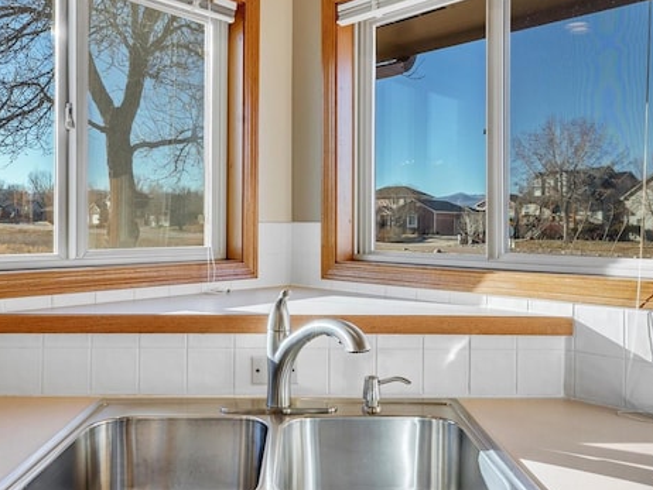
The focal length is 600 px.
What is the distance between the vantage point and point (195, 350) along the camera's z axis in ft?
5.30

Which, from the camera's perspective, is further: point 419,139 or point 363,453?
point 419,139

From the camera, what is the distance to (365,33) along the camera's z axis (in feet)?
7.75

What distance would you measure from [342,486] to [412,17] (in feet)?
5.40

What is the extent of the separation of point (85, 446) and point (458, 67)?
1.65 m

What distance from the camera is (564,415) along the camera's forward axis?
148 cm

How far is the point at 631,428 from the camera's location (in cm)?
139

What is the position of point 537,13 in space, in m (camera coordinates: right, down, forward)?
(0.66, -0.73, 1.87)

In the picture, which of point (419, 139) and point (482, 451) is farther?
point (419, 139)

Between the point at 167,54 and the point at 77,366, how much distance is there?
3.86 ft

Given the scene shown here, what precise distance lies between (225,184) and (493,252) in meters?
1.06

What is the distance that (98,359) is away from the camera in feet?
5.22

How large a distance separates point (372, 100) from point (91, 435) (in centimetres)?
159

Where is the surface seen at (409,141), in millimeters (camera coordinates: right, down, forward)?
(310, -388, 2242)

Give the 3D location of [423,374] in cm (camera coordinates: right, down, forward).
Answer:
(26, 35, 163)

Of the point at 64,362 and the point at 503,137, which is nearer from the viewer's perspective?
the point at 64,362

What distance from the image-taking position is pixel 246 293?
220 centimetres

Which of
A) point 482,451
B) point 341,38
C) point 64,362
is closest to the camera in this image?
point 482,451

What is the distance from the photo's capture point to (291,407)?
1.52m

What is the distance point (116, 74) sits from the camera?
2.00m

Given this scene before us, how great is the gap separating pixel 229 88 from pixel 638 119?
1457 millimetres

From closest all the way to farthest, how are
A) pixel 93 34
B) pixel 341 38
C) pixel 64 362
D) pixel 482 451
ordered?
pixel 482 451, pixel 64 362, pixel 93 34, pixel 341 38

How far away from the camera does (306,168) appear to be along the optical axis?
244cm
